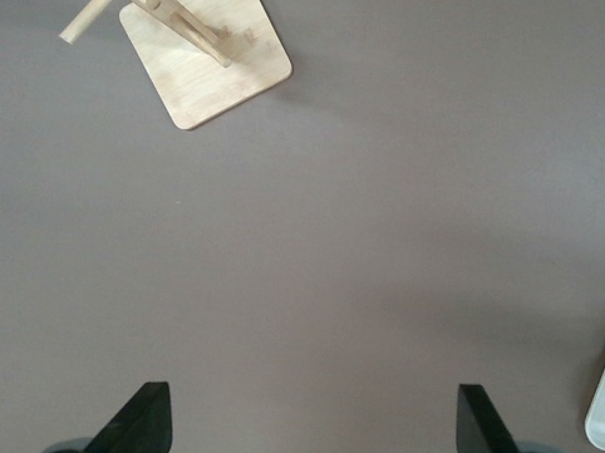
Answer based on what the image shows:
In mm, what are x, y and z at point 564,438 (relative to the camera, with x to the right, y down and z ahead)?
(350, 285, 619)

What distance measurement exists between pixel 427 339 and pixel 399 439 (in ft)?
0.48

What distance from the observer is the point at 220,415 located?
0.67 metres

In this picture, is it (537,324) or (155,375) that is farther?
(155,375)

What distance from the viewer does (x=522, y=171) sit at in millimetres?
581

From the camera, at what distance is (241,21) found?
0.59 meters

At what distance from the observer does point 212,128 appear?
0.62 metres

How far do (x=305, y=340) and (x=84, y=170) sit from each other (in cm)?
35.7

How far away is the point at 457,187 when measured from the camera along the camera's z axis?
1.943ft

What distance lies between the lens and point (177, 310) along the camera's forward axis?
65.3cm

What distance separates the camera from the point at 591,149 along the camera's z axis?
568 millimetres

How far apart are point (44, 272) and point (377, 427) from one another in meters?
0.48

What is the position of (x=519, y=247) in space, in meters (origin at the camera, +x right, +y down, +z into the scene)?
(0.274, 0.027, 0.593)

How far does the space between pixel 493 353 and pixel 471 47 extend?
0.39 metres

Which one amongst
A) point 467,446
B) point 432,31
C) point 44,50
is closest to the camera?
point 467,446

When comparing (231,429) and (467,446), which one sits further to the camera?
(231,429)

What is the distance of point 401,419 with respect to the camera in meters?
0.64
